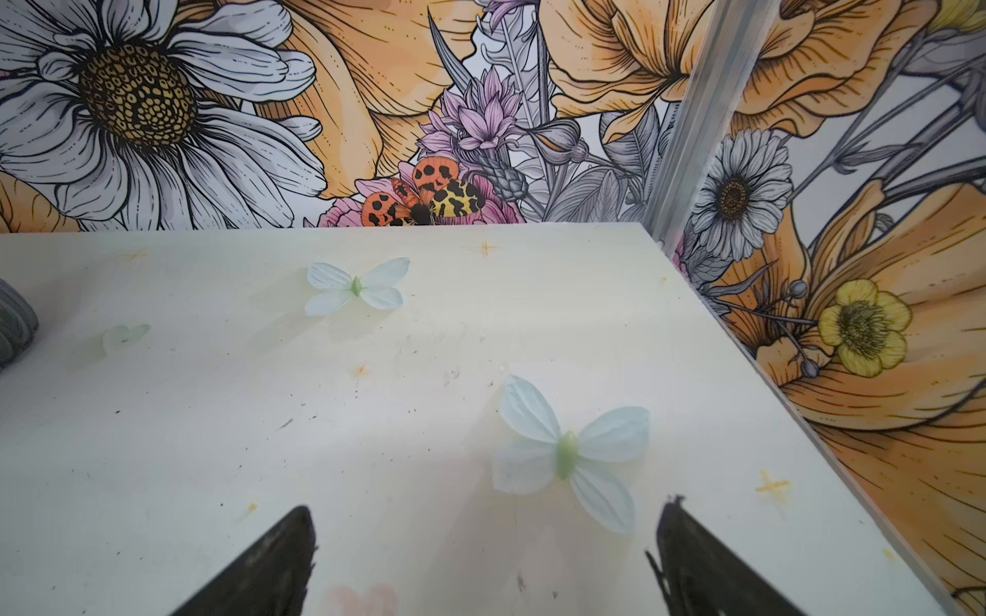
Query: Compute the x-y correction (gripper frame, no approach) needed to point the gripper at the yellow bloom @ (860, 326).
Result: 27.7 cm to the right / 2.8 cm down
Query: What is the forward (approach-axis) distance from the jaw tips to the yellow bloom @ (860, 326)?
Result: 16.6 cm
